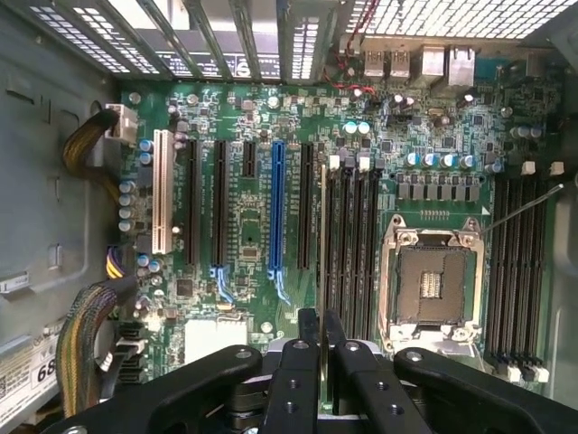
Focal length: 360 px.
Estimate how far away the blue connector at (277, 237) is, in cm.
24.7
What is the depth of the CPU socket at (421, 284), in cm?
27.1
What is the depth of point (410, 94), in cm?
25.4
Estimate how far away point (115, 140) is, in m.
0.25
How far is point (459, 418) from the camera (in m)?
0.09
